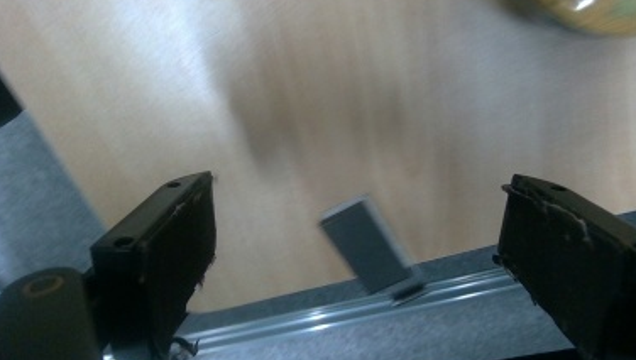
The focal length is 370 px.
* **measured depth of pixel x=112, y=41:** 11.3 cm
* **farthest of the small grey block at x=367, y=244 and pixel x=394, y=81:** the small grey block at x=367, y=244
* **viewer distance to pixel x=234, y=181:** 13.8 cm
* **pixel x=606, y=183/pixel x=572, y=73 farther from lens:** pixel x=606, y=183
